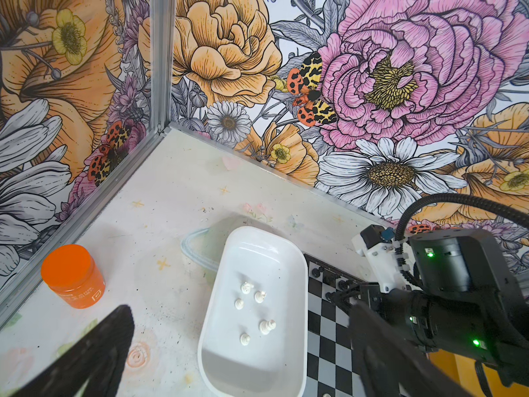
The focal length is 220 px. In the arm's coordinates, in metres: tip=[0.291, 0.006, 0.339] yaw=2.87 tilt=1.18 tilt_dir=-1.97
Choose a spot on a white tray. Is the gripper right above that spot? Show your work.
White tray: pixel (262, 368)
Where the gripper would land: (177, 373)
Offset right in the picture ≈ 0.135 m
Offset up in the picture ≈ 0.007 m
Picture right, in the arm's axes = (cos(yaw), sin(yaw)) = (cos(2.87), sin(2.87)) = (-0.963, 0.268)
Picture up, in the arm's axes = (-sin(yaw), cos(yaw)) = (-0.268, -0.963)
Move = offset right × picture right + offset up × picture up = 0.135 × (-0.963, 0.268) + 0.007 × (-0.268, -0.963) = (-0.132, 0.029) m
Goal = tip + move = (0.291, 0.006) + (-0.132, 0.029) = (0.159, 0.035) m
Distance to move = √((-0.132)² + 0.029²) = 0.135 m
Lined up (within 0.02 m)? 0.135 ≥ 0.02, so no
